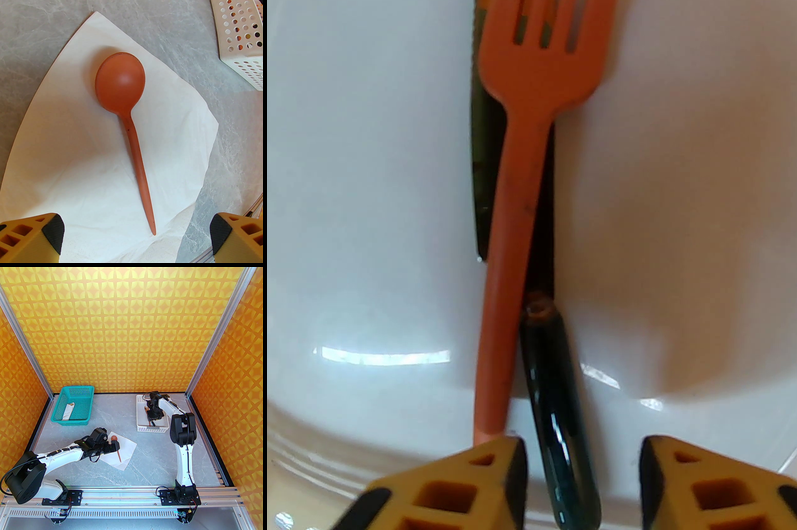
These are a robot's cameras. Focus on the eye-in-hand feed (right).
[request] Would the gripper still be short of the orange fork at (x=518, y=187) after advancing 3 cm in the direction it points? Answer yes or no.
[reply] No.
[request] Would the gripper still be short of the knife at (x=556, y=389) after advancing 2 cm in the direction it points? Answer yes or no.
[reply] No.
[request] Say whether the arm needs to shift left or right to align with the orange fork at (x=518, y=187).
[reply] left
